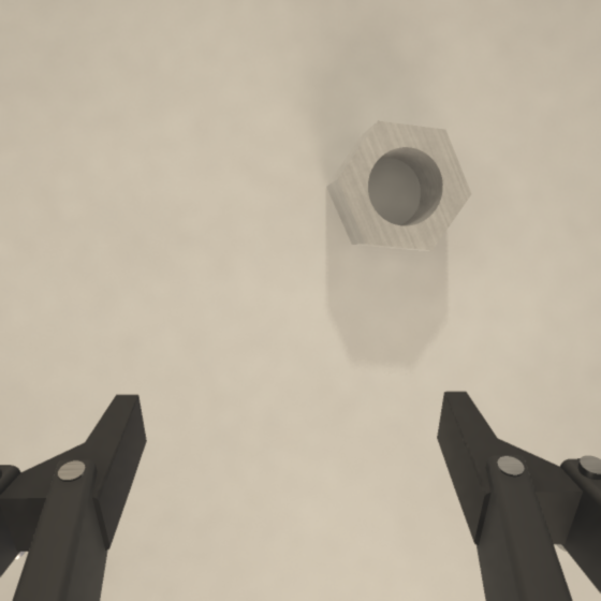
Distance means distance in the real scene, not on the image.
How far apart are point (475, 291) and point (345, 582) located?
4.72 inches

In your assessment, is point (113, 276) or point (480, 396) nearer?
point (113, 276)

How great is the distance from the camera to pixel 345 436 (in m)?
0.199

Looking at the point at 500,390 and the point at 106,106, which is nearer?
the point at 106,106

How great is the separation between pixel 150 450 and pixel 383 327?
0.093 metres

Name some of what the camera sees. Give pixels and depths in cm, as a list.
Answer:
- nut [429, 173]: 18.1 cm

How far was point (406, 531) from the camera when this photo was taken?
0.206 meters

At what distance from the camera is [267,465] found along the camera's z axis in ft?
0.644

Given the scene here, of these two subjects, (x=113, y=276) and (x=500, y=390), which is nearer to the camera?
(x=113, y=276)

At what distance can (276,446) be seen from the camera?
7.72 inches

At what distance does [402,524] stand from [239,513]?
62mm

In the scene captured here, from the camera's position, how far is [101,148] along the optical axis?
0.586 ft

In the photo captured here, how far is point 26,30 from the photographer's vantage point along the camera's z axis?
0.565ft

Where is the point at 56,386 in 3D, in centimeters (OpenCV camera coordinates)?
(-8.3, 2.9, 18.4)

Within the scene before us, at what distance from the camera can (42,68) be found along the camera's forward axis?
0.570 feet

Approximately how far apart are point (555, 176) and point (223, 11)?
131 millimetres

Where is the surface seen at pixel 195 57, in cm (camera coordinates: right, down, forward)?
(-3.5, -8.1, 18.0)

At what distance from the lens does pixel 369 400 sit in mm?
199
